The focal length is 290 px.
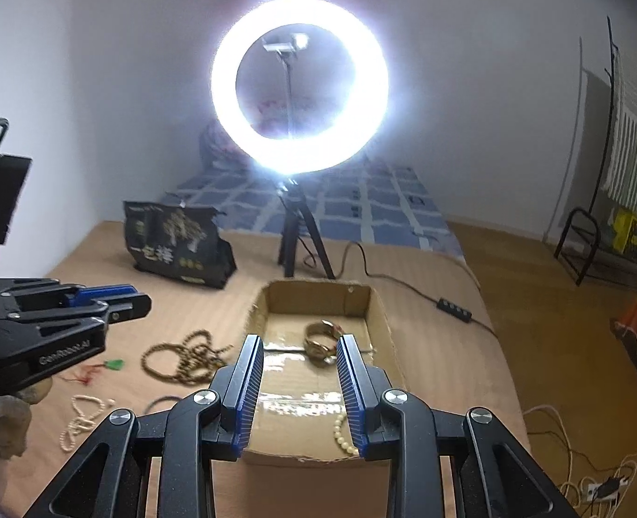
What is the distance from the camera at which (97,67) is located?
48.1 cm

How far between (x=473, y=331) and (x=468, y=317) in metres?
0.028

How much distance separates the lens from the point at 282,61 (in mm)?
327

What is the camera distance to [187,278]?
0.493 meters

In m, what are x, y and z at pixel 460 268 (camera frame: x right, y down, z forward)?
(0.331, 0.019, 0.613)

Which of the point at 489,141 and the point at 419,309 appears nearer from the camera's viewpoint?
the point at 419,309

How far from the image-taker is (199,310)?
0.445 m

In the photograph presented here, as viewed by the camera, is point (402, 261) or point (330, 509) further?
point (402, 261)

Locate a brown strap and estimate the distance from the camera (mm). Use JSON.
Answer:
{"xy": [320, 341], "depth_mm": 398}

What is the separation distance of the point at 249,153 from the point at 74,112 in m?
0.568

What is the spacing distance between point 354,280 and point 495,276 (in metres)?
1.038

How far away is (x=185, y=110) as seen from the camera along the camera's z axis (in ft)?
3.225

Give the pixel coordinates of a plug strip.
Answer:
(605, 486)

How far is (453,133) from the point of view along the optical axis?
142.9 cm

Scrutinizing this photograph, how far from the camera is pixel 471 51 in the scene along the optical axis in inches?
44.49

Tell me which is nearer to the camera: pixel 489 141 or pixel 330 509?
pixel 330 509

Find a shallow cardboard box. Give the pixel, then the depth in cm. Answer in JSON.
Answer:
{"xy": [320, 290], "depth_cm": 43.4}

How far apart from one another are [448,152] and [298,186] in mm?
1423

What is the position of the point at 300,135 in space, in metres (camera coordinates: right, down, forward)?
(-0.024, -0.176, 0.384)

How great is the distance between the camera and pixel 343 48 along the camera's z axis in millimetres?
300

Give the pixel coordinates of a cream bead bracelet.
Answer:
(343, 435)

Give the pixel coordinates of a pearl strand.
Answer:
[82,419]
